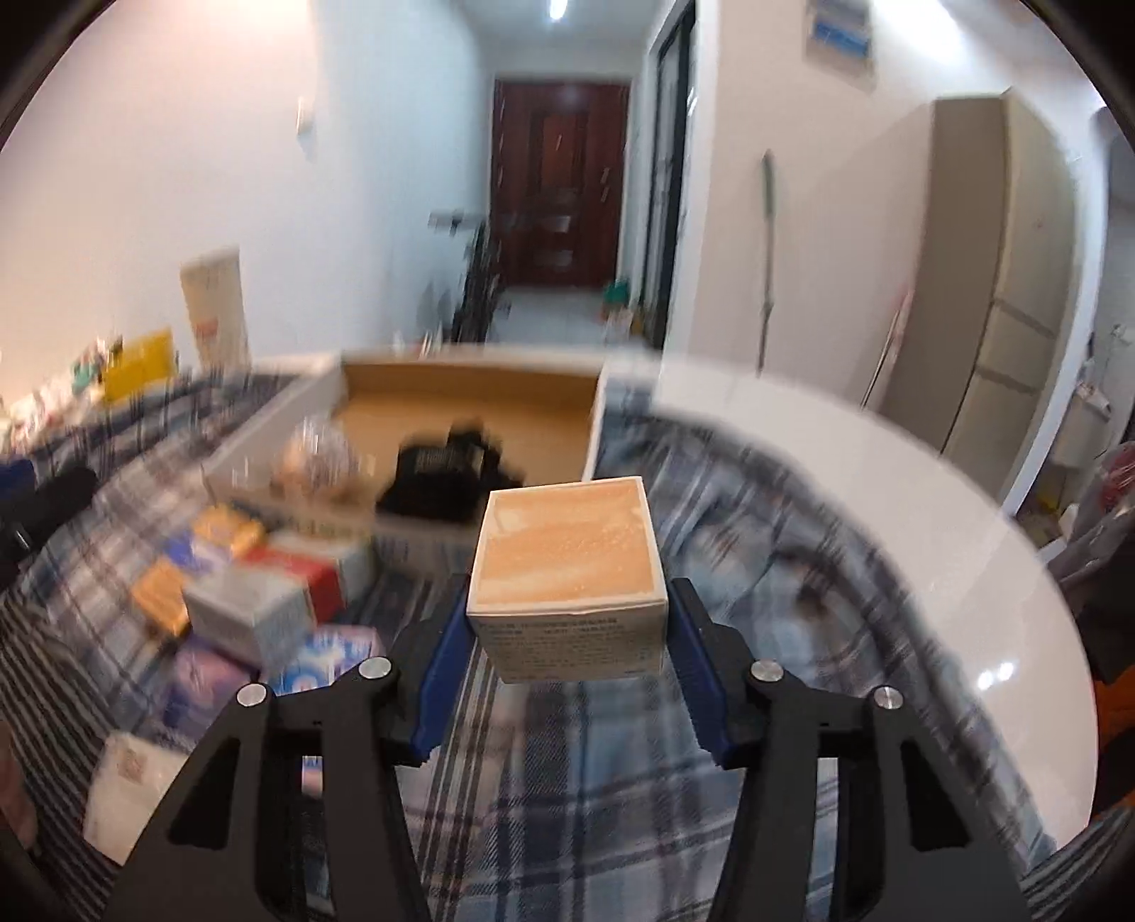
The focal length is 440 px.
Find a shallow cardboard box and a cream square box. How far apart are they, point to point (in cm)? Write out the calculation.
Shallow cardboard box: pixel (545, 414), depth ≈ 34.5 cm
Cream square box: pixel (569, 587), depth ≈ 10.5 cm
Difference across the image ≈ 7.7 cm
Depth difference = 34.5 - 10.5 = 24.0 cm
Total distance = √(difference across the image² + depth difference²) = √(7.7² + 24.0²) = 25.2 cm
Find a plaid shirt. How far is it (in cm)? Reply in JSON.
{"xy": [561, 801], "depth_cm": 11.9}
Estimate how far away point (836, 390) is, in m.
1.502
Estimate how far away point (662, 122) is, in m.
2.051
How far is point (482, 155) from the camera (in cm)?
290.9
